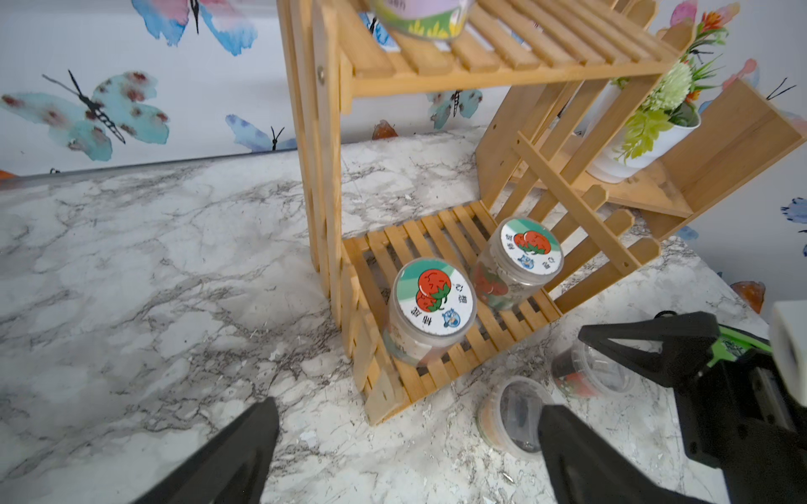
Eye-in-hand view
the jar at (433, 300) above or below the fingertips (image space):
Above.
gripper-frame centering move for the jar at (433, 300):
2.4 centimetres to the right and 6.6 centimetres down.
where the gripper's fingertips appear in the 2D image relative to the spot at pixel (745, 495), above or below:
Above.
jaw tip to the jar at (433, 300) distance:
17.2 centimetres.
